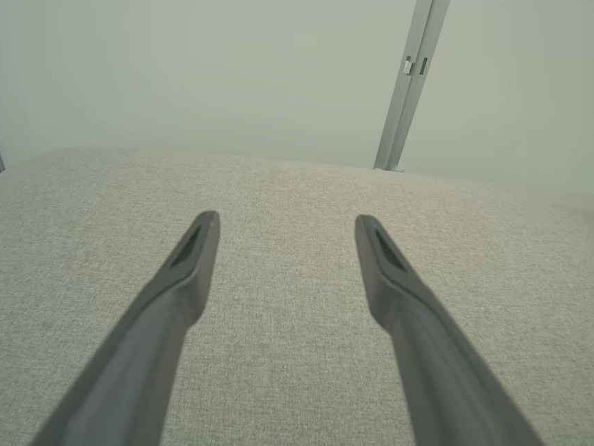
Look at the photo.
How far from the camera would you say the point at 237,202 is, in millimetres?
364

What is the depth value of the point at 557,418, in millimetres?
225

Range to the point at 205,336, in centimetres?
23.1

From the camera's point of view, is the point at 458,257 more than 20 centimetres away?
yes

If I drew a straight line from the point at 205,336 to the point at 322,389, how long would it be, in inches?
3.3

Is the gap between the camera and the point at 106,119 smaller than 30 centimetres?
no

